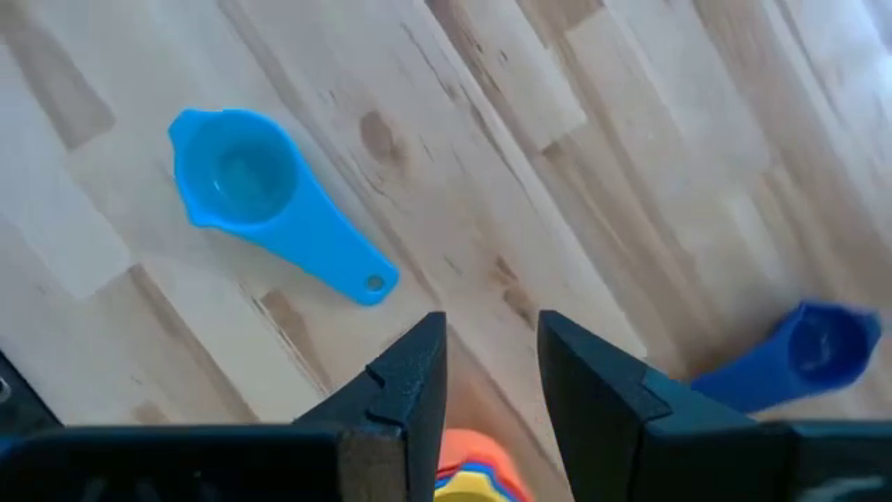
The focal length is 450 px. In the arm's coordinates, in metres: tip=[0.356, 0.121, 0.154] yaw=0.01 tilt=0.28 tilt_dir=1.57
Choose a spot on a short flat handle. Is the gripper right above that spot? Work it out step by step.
Short flat handle: at (332, 253)
Spot straight below the gripper: (472, 261)
Gap right in the picture ≈ -0.077 m
Gap up in the picture ≈ 0.008 m
Picture right, in the arm's axes = (cos(yaw), sin(yaw)) = (cos(0.01), sin(0.01)) = (1.000, 0.010)
Picture up, in the arm's axes = (-sin(yaw), cos(yaw)) = (-0.010, 1.000)
Move = gap right · picture right + gap up · picture up = -0.077 · (1.000, 0.010) + 0.008 · (-0.010, 1.000) = (-0.077, 0.007) m
New position = tip + move = (0.356, 0.121) + (-0.077, 0.007) = (0.279, 0.128) m
Distance to move = √((-0.077)² + 0.007²) = 0.077 m
Lined up (within 0.02 m)? 0.077 ≥ 0.02, so no
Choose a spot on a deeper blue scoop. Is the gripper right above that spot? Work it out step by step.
Deeper blue scoop: at (823, 342)
Spot straight below the gripper: (472, 261)
Gap right in the picture ≈ 0.215 m
Gap up in the picture ≈ -0.049 m
Picture right, in the arm's axes = (cos(yaw), sin(yaw)) = (cos(0.01), sin(0.01)) = (1.000, 0.010)
Picture up, in the arm's axes = (-sin(yaw), cos(yaw)) = (-0.010, 1.000)
Move = gap right · picture right + gap up · picture up = 0.215 · (1.000, 0.010) + (-0.049) · (-0.010, 1.000) = (0.215, -0.047) m
New position = tip + move = (0.356, 0.121) + (0.215, -0.047) = (0.571, 0.074) m
Distance to move = √(0.215² + (-0.047)²) = 0.220 m
Lined up (within 0.02 m)? 0.220 ≥ 0.02, so no
